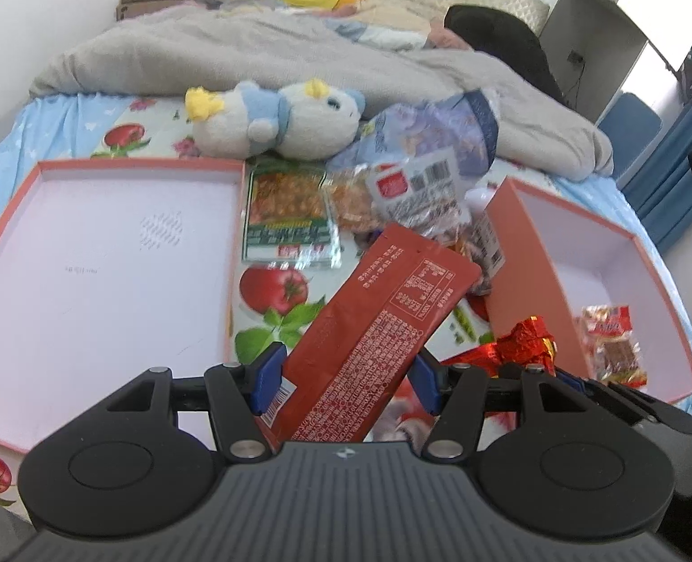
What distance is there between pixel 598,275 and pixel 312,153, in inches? 21.7
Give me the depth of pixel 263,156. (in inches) 17.3
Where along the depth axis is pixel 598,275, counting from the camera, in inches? 19.8
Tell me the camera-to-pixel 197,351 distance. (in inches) 10.5
